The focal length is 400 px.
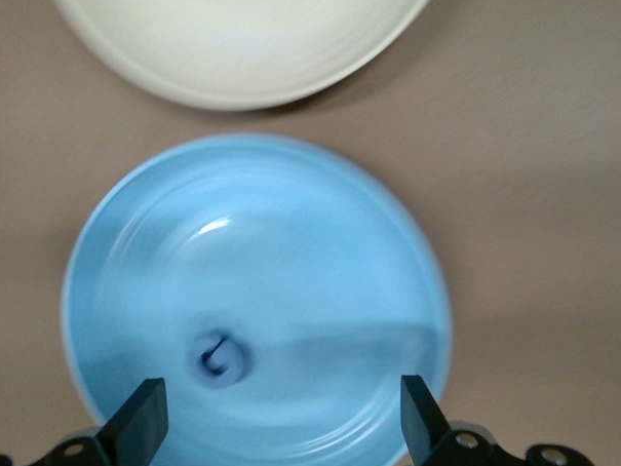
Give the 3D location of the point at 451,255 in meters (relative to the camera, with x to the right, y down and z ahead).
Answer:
(0.074, 0.012, 0.207)

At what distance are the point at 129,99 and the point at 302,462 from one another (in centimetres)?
22.4

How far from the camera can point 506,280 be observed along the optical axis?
20.5 centimetres

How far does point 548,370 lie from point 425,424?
0.133m

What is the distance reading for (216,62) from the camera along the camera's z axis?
202 mm

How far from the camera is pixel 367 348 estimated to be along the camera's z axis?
209 millimetres

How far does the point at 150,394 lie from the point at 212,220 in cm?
10.3

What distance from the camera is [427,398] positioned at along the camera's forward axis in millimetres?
128

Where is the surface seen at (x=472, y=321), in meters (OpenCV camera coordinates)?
(0.087, 0.048, 0.211)

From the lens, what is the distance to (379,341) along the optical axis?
0.207 metres

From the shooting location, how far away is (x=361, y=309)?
207 mm

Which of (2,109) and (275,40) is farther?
(2,109)

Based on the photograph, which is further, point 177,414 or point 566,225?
point 177,414

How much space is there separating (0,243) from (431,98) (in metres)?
0.265

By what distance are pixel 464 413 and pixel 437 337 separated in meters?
0.055

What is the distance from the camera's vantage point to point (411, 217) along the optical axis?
206mm

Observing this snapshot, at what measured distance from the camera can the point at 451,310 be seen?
8.31 inches

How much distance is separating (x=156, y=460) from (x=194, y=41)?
230 mm

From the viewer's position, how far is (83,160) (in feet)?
0.745

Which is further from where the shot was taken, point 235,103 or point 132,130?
point 132,130

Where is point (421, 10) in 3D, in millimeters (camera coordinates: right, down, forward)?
(54, -108, 193)
